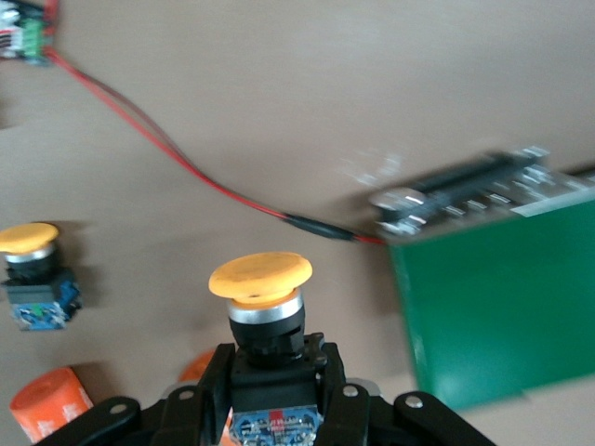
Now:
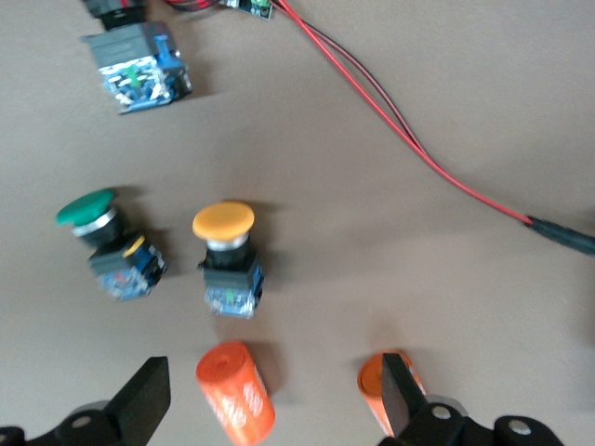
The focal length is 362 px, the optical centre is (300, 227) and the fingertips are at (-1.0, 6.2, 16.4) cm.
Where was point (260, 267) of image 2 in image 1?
[74, 282]
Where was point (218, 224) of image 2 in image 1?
[16, 238]
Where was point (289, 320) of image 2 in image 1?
[113, 334]
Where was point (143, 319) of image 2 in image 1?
out of view
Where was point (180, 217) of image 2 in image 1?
out of view
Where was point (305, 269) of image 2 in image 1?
[119, 281]
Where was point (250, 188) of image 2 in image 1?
[54, 209]
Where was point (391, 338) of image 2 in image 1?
[211, 340]
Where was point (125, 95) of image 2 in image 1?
out of view
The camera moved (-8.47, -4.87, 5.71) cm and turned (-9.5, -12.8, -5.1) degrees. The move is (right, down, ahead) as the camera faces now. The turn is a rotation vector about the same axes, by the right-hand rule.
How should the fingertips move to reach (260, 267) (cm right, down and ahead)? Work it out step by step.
Same point in image 1: (74, 282)
Lens distortion: small
Corrected for the turn = (74, 282) rotated by (9.5, 12.8, 5.1) degrees = (174, 204)
Disparity in x = 174 - 260 = -86 px
Pixels from centre = 174 - 300 = -126 px
Depth = (focal length * move right - pixels from centre * move ahead) / disparity = (362 * (-8.47) - (-126) * 5.71) / (-86) = (-3066.14 - (-719.46)) / (-86) = -2346.68 / (-86) = 27.3 cm
Right of the camera = (x - centre x) * depth / focal length = (260 - 300) * 27.3 / 362 = -3.0 cm
Down from the camera = (y - centre y) * depth / focal length = (267 - 227) * 27.3 / 362 = 3.0 cm
Offset = (right, down, depth) - fingertips = (-3.0, 3.0, 27.3) - (-1.0, 6.2, 16.4) = (-2.0, -3.2, 10.9) cm
Between the fingers? no
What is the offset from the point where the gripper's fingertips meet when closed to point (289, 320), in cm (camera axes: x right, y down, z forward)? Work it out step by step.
Same point in image 1: (113, 334)
Lens distortion: small
Corrected for the turn = (113, 334) rotated by (9.5, 12.8, 5.1) degrees = (205, 253)
Disparity in x = 205 - 289 = -84 px
Pixels from centre = 205 - 300 = -95 px
Depth = (focal length * move right - pixels from centre * move ahead) / disparity = (362 * (-8.47) - (-95) * 5.71) / (-84) = (-3066.14 - (-542.45)) / (-84) = -2523.69 / (-84) = 30.0 cm
Right of the camera = (x - centre x) * depth / focal length = (289 - 300) * 30.0 / 362 = -0.9 cm
Down from the camera = (y - centre y) * depth / focal length = (320 - 227) * 30.0 / 362 = 7.7 cm
Offset = (right, down, depth) - fingertips = (-0.9, 7.7, 30.0) - (-1.0, 6.2, 16.4) = (0.1, 1.5, 13.6) cm
Between the fingers? no
